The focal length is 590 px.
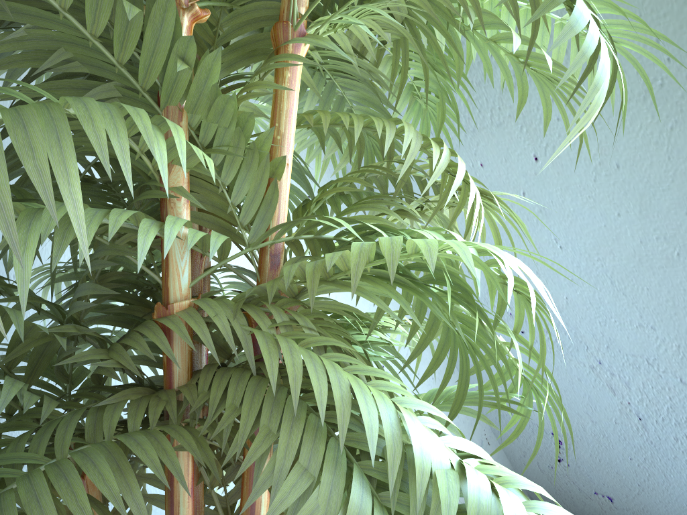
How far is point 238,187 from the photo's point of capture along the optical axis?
0.53 meters

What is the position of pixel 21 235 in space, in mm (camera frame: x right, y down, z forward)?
(-195, -13, 359)

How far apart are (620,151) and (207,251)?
1.02 meters

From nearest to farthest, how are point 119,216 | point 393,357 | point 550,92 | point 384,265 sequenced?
1. point 119,216
2. point 384,265
3. point 550,92
4. point 393,357

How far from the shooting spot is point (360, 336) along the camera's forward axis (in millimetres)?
696

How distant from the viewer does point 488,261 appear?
0.55 meters

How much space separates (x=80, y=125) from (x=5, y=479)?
0.86 feet

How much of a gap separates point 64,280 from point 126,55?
345 millimetres

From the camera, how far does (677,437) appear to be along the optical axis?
164 centimetres

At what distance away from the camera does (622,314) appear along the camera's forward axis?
59.3 inches

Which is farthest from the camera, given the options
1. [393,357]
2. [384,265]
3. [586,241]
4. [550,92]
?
[586,241]

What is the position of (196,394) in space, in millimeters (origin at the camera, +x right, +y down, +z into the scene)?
(-117, 109, 473)

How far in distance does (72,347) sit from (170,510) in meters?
0.16

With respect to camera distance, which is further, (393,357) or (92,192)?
(393,357)

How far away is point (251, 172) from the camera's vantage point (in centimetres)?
52

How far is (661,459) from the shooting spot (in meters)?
1.74

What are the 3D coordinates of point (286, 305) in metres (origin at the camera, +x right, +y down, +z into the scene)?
(-0.05, 0.04, 0.52)

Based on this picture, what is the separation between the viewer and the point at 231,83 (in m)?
1.73

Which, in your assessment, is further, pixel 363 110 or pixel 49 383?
pixel 363 110

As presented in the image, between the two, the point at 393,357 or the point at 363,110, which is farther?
the point at 363,110

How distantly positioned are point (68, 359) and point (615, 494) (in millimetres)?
2054

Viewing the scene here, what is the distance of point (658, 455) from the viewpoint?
1.74m

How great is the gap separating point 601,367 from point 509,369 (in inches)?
52.2
